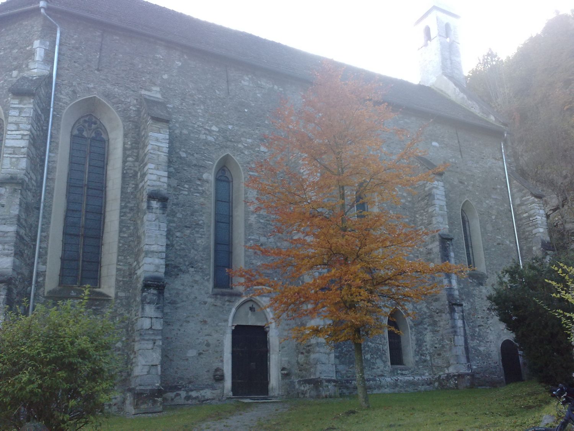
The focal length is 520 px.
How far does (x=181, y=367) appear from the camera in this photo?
45.3ft

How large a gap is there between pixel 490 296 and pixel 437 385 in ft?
13.4

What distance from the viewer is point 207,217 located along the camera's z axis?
15.6 m

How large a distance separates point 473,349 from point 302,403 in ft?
28.1

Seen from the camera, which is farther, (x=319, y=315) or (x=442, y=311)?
(x=442, y=311)

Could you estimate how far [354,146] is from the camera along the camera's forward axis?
1241 cm

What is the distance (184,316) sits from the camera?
14.3 metres

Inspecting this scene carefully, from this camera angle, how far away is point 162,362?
13586 millimetres

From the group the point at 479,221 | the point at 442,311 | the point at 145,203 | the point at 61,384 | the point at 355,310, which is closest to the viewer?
the point at 61,384

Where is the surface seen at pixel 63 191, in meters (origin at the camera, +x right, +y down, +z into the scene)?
(-6.00, -0.65, 14.05)

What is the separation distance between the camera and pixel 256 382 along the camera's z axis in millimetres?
14930

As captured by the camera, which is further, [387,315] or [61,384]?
[387,315]

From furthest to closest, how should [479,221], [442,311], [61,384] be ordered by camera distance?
1. [479,221]
2. [442,311]
3. [61,384]

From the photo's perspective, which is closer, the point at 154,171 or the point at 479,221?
the point at 154,171

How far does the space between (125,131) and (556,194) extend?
21.2 metres

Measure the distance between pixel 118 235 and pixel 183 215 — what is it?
1972mm

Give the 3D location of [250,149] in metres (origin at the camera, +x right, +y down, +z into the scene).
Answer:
(-1.20, -2.14, 17.05)

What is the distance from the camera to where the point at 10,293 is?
11.8 m

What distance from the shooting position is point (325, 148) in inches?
495

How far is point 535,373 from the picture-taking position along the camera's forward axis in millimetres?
12414

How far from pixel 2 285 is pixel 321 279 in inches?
280

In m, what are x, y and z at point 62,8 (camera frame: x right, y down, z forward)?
(-6.40, -5.92, 14.98)

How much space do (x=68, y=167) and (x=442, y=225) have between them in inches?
486
